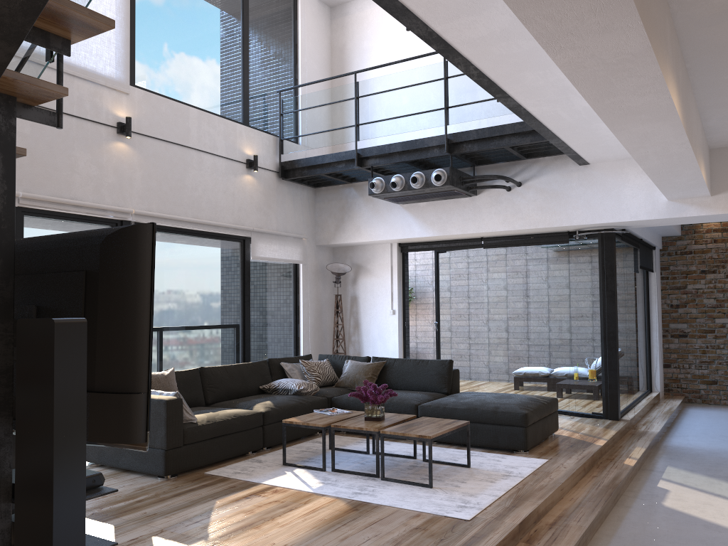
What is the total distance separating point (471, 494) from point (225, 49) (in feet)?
17.7

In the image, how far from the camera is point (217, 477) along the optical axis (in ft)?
15.1

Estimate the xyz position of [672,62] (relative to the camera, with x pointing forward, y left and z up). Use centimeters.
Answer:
(311, -152, 109)

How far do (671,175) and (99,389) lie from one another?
14.6 feet

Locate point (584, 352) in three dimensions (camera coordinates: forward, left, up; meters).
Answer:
(7.01, -2.45, -0.77)

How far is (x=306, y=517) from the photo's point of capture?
368cm

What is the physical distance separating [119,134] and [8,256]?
12.4ft

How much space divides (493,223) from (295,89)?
10.2ft

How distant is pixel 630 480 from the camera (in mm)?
5040

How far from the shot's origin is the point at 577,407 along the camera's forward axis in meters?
7.06

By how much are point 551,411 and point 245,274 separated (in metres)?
3.57

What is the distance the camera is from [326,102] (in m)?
7.27

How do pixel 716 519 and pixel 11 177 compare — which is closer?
pixel 11 177

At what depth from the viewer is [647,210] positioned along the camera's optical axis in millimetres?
6127

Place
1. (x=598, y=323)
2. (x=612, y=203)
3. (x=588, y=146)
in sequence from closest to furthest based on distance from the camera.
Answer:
1. (x=588, y=146)
2. (x=612, y=203)
3. (x=598, y=323)

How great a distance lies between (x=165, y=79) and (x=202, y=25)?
2.93 ft

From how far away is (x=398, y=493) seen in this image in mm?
4124

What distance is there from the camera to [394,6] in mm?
3011

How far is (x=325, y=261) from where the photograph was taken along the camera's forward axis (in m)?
8.40

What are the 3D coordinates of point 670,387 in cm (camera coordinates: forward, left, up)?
(921, -448, -154)

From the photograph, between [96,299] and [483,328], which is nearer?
[96,299]

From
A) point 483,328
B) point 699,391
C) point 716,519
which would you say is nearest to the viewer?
point 716,519

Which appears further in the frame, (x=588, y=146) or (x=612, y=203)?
(x=612, y=203)
